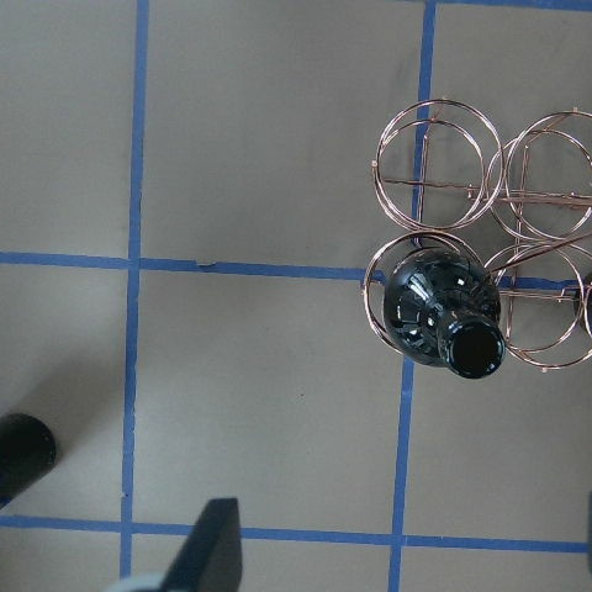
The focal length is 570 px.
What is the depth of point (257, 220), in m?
0.496
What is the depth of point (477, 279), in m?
0.338
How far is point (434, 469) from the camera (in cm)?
51.5
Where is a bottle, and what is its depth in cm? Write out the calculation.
Pixel: (440, 292)
Opposite edges: (384, 313), (498, 313)
Span in pixels = 498 - 384 = 114 px
Physical span ≈ 6.8 cm
Depth = focal length · physical span / span in pixels = 570 · 6.8 / 114 = 34.0 cm
